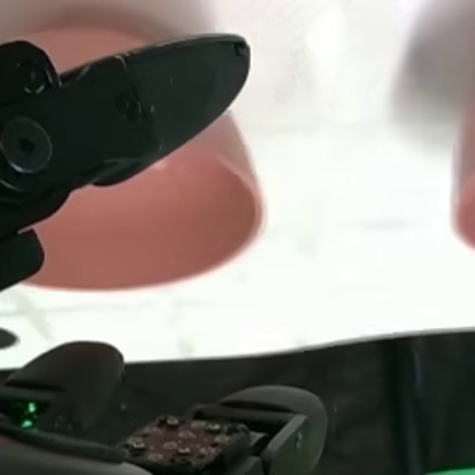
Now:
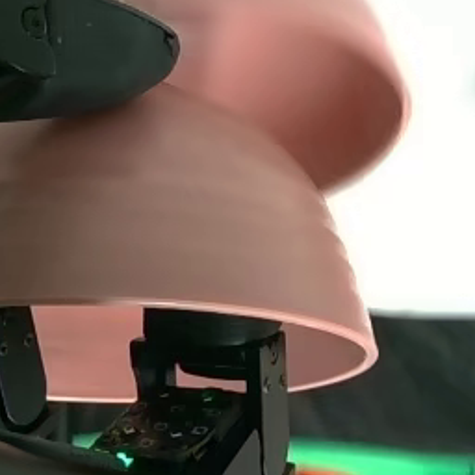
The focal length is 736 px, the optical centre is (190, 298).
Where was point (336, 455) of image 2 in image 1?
out of view
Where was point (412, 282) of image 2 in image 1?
out of view
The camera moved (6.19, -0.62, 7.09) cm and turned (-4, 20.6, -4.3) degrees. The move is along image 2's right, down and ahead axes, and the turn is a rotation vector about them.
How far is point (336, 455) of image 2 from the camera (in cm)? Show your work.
Match in image 1: out of view, so can't triangulate
Estimated depth ≈ 78.9 cm
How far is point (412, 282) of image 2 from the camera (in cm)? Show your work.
Match in image 1: out of view, so can't triangulate
Estimated depth ≈ 51.2 cm
